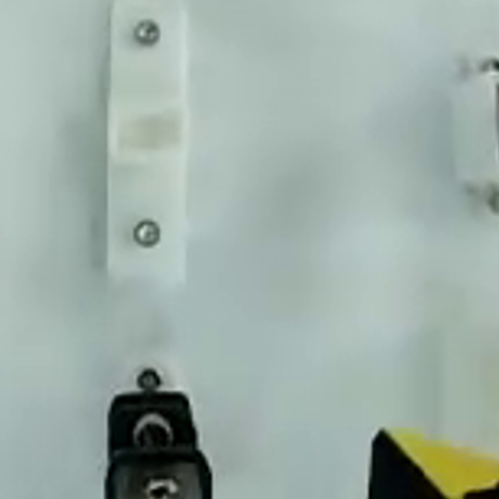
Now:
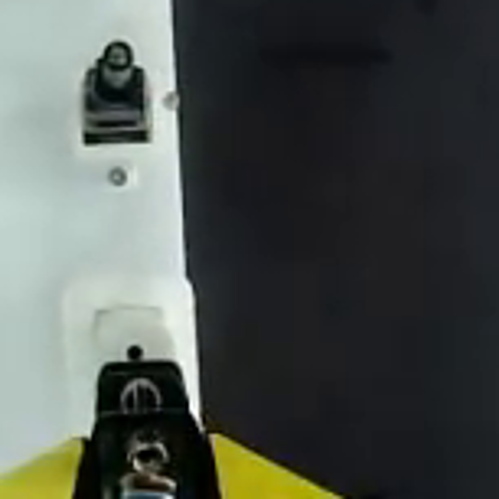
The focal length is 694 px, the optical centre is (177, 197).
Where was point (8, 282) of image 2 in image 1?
[370, 332]
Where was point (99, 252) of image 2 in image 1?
[473, 294]
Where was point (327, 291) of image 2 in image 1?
out of view
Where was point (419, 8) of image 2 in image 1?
out of view
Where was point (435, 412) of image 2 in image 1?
out of view
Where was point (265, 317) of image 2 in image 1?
out of view
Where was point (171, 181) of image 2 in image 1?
out of view
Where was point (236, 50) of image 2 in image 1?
out of view
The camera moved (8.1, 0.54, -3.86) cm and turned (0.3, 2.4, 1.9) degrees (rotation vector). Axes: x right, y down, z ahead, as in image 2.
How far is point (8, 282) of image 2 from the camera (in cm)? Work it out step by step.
In image 1: (370, 332)
Lens distortion: too large to triangulate
Depth by eye: about 18.0 cm
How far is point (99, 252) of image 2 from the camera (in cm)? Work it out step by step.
In image 1: (473, 294)
Lens distortion: too large to triangulate
Depth by eye: about 18.3 cm
